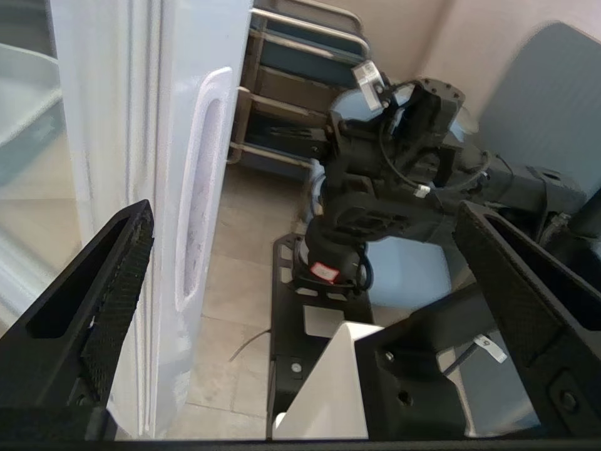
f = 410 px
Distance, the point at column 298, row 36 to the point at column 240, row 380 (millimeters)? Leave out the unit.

1360

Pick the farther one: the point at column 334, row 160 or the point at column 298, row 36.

point at column 298, row 36

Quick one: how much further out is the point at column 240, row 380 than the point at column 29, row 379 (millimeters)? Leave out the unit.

1279

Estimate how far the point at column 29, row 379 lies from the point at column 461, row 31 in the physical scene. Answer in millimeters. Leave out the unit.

2028

